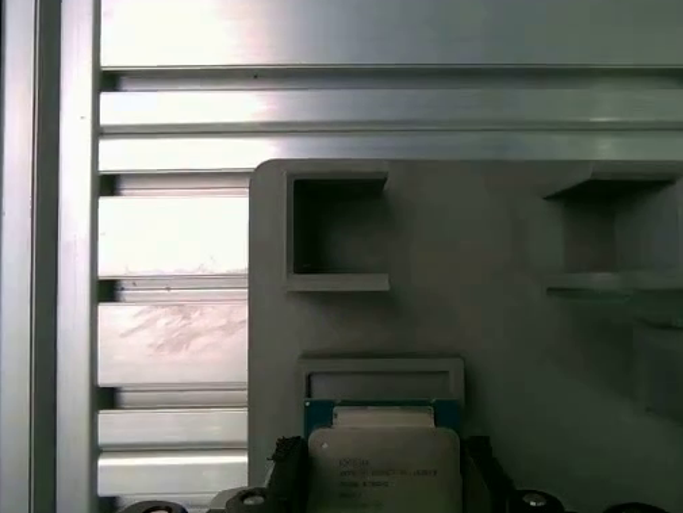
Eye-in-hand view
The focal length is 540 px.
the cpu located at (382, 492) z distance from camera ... 148 mm
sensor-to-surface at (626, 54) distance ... 205 mm
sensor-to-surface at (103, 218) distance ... 203 mm
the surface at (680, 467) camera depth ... 194 mm
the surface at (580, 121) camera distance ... 205 mm
